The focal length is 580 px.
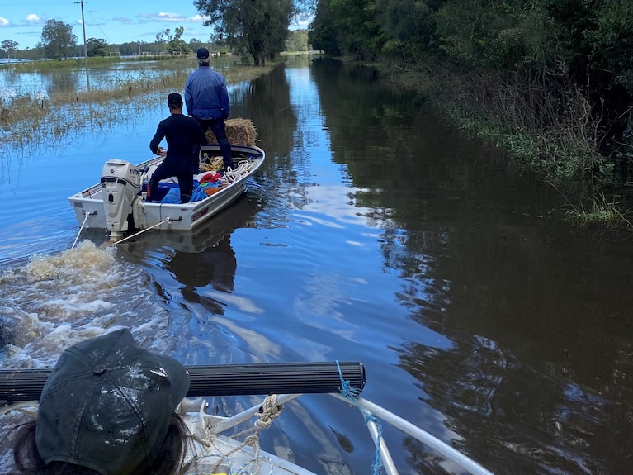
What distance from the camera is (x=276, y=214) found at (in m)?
9.39

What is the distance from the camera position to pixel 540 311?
18.7 ft

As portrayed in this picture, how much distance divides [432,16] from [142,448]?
26.5 m

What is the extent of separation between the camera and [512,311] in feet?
18.7

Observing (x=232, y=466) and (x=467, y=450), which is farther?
(x=467, y=450)

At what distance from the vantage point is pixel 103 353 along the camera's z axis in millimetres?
1529

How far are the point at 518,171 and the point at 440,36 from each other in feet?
47.9

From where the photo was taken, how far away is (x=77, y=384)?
4.79 ft

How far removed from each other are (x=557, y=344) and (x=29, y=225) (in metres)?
7.51

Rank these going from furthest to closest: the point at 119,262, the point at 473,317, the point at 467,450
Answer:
the point at 119,262 > the point at 473,317 > the point at 467,450

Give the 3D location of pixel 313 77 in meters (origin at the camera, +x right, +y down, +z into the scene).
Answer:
(-0.26, -12.04, 43.48)

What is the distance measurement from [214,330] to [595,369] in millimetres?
3326

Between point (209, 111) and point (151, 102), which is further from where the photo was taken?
point (151, 102)

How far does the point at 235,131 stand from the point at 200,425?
975 centimetres

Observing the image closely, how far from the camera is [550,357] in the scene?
4862 millimetres

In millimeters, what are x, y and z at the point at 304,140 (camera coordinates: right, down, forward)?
(-326, -2722, 16153)

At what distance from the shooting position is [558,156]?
11.6 metres

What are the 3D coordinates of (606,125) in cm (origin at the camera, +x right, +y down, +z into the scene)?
(613, -238, 1242)

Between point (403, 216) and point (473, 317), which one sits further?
point (403, 216)

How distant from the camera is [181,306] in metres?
6.09

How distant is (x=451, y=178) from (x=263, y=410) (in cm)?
963

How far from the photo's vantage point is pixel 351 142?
50.6 feet

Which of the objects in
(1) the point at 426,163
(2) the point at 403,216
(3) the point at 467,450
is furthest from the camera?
(1) the point at 426,163
